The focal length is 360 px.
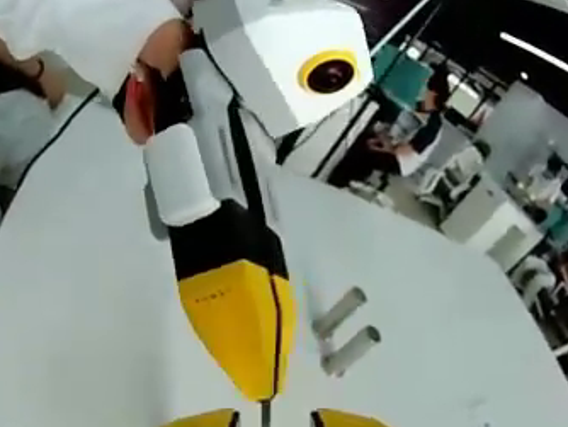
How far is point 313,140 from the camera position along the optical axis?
7.451ft

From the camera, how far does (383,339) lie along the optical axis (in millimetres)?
413

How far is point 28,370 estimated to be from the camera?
0.18 metres

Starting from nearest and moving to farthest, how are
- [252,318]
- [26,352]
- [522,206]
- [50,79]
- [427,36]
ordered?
[252,318] < [26,352] < [50,79] < [427,36] < [522,206]

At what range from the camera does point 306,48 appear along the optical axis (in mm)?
138

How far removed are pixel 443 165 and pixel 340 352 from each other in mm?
2781

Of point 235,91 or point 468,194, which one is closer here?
point 235,91

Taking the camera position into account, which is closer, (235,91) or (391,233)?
(235,91)

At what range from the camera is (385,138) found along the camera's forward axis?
2.47m

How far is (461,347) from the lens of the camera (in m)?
0.50

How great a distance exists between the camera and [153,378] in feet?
0.77

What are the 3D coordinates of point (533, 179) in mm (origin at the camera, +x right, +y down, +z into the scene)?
(3164, -517, 3775)

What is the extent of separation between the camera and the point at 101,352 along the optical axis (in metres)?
0.23

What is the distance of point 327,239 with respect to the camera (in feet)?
1.73

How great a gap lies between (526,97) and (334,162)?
175.44 inches

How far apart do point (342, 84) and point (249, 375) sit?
13.0 cm

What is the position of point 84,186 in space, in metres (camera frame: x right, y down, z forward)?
(-0.215, -0.034, 0.348)

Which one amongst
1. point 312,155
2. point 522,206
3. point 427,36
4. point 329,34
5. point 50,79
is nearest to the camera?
point 329,34

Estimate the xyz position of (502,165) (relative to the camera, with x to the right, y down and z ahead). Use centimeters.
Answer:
(332.6, -80.1, 474.4)

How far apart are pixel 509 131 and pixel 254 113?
5915 mm

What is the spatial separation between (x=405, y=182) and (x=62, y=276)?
2.64 m

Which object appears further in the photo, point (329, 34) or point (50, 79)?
point (50, 79)

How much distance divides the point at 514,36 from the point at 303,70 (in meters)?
5.87
